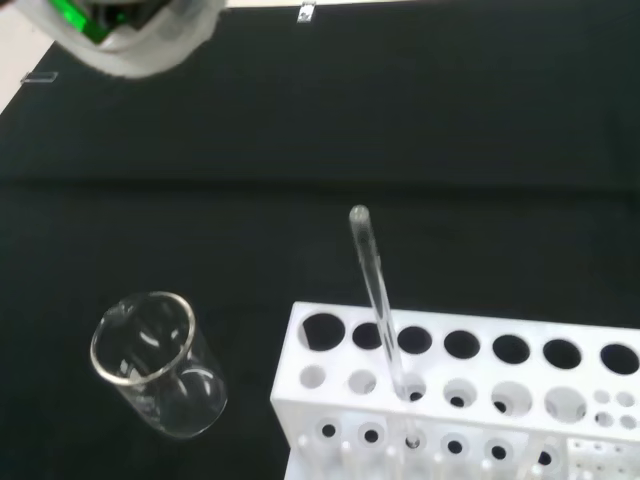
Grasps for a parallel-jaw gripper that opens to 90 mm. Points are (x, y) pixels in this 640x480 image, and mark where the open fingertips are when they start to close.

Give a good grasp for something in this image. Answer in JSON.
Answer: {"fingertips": [[96, 397], [214, 319]]}

